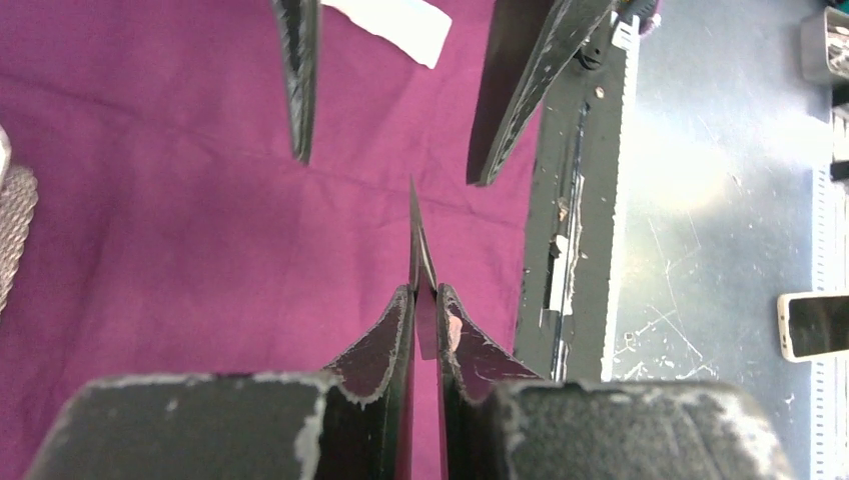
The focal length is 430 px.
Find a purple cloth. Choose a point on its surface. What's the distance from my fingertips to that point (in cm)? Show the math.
Where the fingertips would meet: at (425, 295), depth ≈ 14.9 cm
Purple cloth: at (213, 262), depth ≈ 28.6 cm
Forward = object depth − fingertip depth = 28.6 − 14.9 = 13.7 cm
Right of the fingertips ≈ -14.2 cm
Down from the fingertips ≈ -0.5 cm
Straight-line distance = √(forward² + right² + down²) = √(13.7² + (-14.2)² + (-0.5)²) = 19.7 cm
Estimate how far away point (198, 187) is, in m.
0.286
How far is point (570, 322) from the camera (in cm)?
39.6
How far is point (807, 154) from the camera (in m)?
0.578
